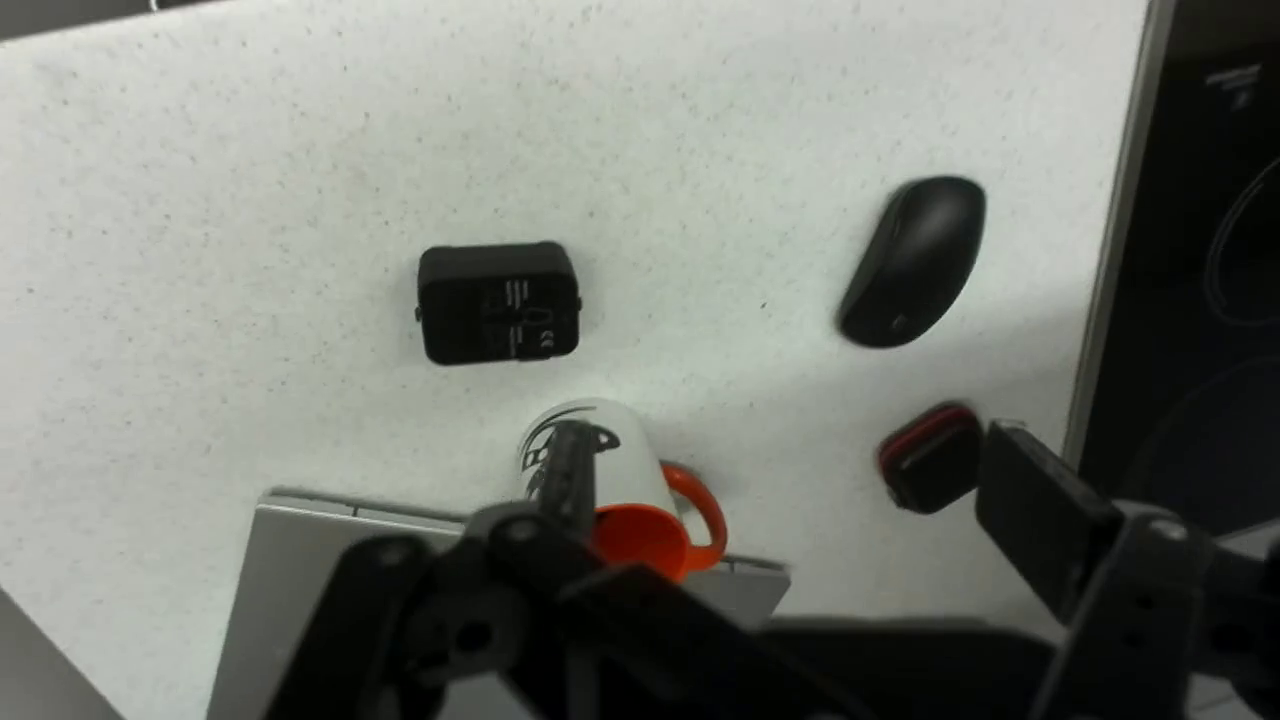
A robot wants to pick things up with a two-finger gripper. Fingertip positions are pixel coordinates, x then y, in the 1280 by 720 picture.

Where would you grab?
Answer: [[863, 504], [966, 470]]

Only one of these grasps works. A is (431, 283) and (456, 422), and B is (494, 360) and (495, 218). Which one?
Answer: B

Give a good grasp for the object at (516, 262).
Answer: [[483, 211], [504, 366]]

